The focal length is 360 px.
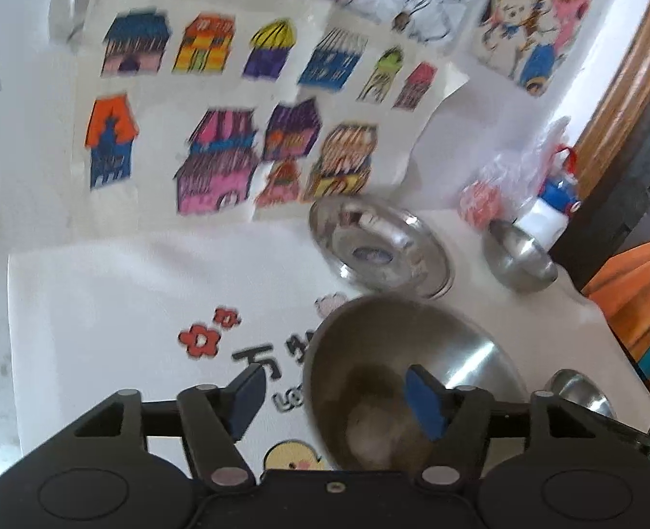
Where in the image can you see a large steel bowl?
[372, 347]

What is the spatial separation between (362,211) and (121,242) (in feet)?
0.863

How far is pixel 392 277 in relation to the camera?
0.372 meters

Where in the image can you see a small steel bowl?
[519, 255]

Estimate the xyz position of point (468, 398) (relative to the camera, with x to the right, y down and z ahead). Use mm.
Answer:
(40, 37, 89)

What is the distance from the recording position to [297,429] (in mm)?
230

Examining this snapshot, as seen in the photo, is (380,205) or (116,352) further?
(380,205)

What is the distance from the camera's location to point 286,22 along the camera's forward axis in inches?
9.41

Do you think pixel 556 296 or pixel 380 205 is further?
pixel 556 296

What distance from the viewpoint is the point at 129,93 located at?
219mm

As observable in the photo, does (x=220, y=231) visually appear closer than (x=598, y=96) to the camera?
Yes

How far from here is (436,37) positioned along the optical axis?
12.44 inches

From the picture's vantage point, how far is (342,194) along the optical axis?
41.6 cm

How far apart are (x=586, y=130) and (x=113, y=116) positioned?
70.7 centimetres

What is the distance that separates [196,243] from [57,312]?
14.6 cm

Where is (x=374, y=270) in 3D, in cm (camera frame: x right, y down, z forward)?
(5.1, 0.6, 37.1)

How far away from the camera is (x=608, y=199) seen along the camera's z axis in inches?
25.65

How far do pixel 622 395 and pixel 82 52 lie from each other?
2.385ft

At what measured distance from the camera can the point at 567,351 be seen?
0.400 metres
